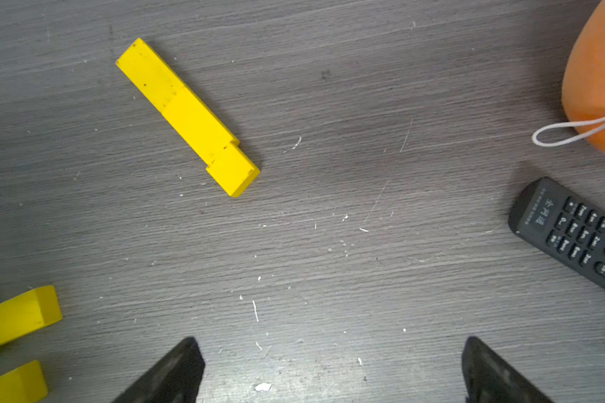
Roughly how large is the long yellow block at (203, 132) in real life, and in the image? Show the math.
Physical span ≈ 15.7 cm
Edge pixels: (129, 46), (248, 185)
Span in pixels = √((248 − 129)² + (185 − 46)²) = 183 px
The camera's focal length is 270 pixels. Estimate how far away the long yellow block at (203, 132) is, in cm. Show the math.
Depth = focal length × physical span ÷ span in pixels = 270 × 15.7 ÷ 183 = 23.2 cm
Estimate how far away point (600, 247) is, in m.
0.188
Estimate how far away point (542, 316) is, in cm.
20.5
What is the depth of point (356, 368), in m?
0.213
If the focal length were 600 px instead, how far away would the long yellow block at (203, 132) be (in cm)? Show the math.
Depth = focal length × physical span ÷ span in pixels = 600 × 15.7 ÷ 183 = 51.5 cm
